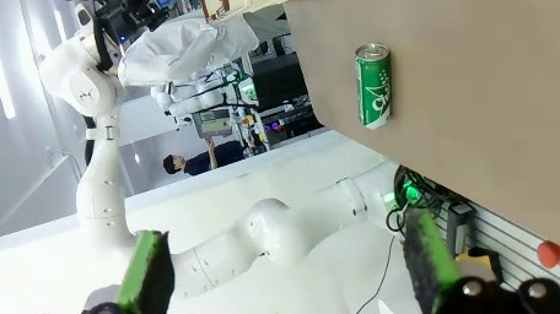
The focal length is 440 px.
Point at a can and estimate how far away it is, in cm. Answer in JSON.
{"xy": [373, 64], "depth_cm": 64.9}
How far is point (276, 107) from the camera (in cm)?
354.5
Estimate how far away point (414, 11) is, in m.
0.558
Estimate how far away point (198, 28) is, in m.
1.978
